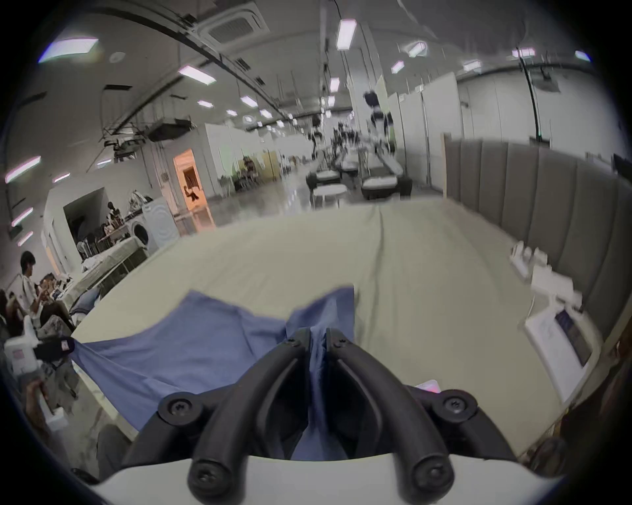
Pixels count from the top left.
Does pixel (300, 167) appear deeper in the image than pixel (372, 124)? Yes.
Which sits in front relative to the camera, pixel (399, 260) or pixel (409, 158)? pixel (399, 260)
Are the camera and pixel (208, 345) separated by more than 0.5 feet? Yes.
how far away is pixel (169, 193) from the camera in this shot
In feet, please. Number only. 19.7
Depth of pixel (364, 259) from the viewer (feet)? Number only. 1.7
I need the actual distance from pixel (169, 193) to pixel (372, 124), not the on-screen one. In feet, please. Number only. 26.1
